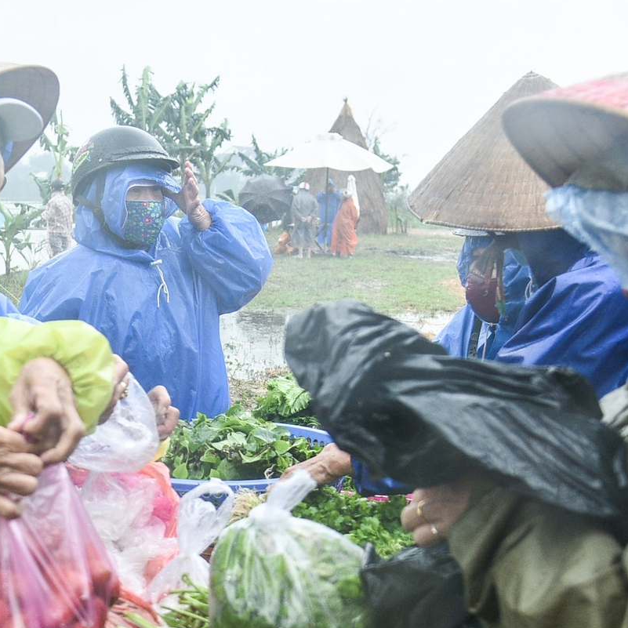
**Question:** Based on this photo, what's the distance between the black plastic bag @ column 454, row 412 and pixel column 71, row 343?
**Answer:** ~63.1 cm

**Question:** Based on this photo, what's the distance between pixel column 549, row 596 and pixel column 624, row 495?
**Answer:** ~11.5 cm

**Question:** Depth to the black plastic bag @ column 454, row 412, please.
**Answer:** ~93.7 cm

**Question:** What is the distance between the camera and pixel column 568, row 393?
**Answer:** ~97.3 cm

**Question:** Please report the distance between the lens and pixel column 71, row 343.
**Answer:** ~143.1 cm

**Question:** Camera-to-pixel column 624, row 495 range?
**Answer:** ~93.1 cm

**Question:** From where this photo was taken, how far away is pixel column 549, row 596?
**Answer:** ~90.1 cm

